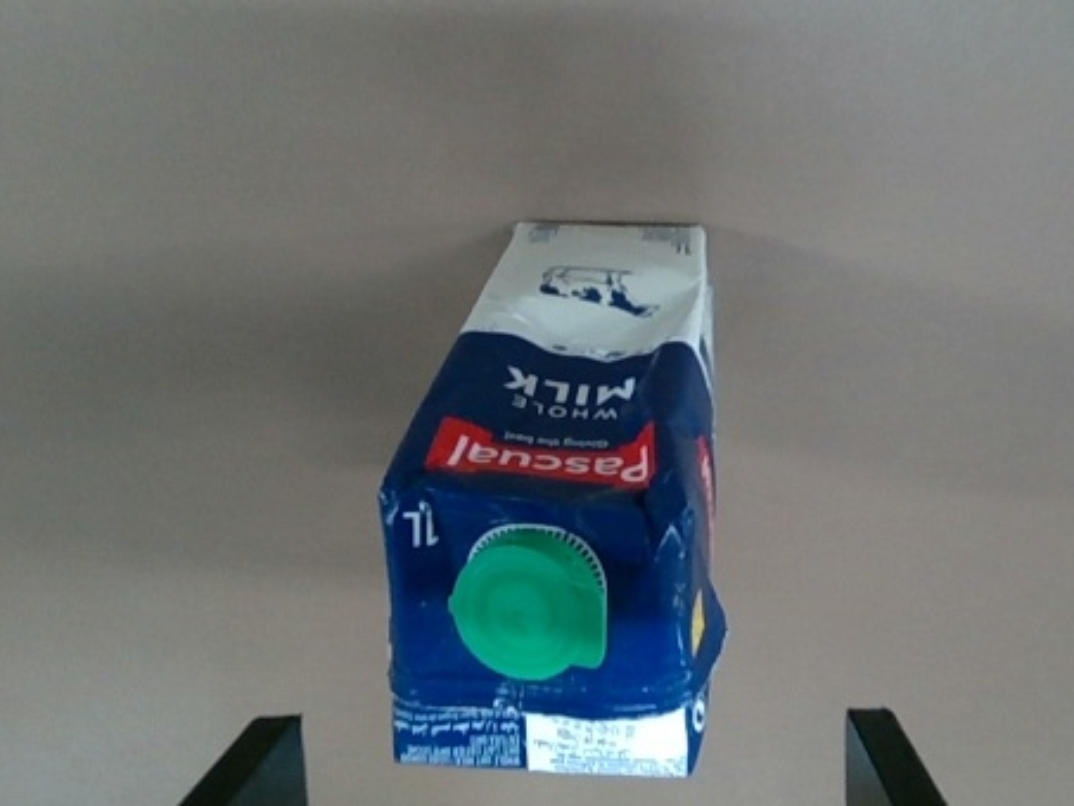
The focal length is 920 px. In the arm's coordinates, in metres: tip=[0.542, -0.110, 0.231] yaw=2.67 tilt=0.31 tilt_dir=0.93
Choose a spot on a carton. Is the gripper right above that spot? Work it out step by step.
Carton: pixel (560, 563)
Where the gripper would land: (591, 615)
Gap right in the image ~ -0.006 m
Gap up in the image ~ 0.012 m
Image right, in the arm's axes = (cos(yaw), sin(yaw)) = (cos(2.67), sin(2.67)) = (-0.891, 0.454)
Image up, in the arm's axes = (-sin(yaw), cos(yaw)) = (-0.454, -0.891)
Move = gap right * image right + gap up * image up = -0.006 * (-0.891, 0.454) + 0.012 * (-0.454, -0.891) = (0.000, -0.013) m
Goal = tip + move = (0.542, -0.110) + (0.000, -0.013) = (0.542, -0.123) m
Length of the move = sqrt(0.000**2 + (-0.013)**2) = 0.013 m
Lined up (within 0.02 m)? 0.013 < 0.02, so yes
